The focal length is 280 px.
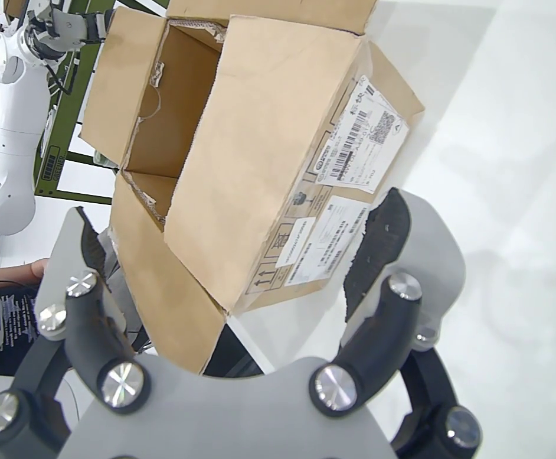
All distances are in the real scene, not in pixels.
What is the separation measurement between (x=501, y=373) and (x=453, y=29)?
1.077 ft

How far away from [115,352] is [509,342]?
1.029ft

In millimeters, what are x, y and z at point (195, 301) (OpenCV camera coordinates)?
(-81, 69, 270)

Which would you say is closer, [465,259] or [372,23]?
[465,259]

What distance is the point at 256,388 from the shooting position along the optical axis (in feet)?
0.207

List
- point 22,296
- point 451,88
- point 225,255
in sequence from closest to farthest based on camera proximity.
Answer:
point 225,255 < point 451,88 < point 22,296

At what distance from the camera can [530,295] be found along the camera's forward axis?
25.1 centimetres

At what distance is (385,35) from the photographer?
0.319 m

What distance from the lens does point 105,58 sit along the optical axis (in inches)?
15.00

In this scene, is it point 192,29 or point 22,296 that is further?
point 22,296

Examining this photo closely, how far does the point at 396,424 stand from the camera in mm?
314

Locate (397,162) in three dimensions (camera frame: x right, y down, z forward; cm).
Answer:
(12.9, -7.4, 31.6)

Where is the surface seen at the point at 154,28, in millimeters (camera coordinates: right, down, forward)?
(-172, -280, 335)

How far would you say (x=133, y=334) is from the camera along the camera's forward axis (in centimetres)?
85.2

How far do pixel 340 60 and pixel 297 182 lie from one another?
88 mm

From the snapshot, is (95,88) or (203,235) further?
(95,88)

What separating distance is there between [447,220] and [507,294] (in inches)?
3.09

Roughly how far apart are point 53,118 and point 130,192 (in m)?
0.516

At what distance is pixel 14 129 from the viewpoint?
0.429m

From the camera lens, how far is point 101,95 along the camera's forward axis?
15.50 inches

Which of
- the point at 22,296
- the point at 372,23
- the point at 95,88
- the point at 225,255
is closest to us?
the point at 225,255

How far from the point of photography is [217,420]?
0.057 metres

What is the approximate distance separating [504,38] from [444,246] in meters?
0.294
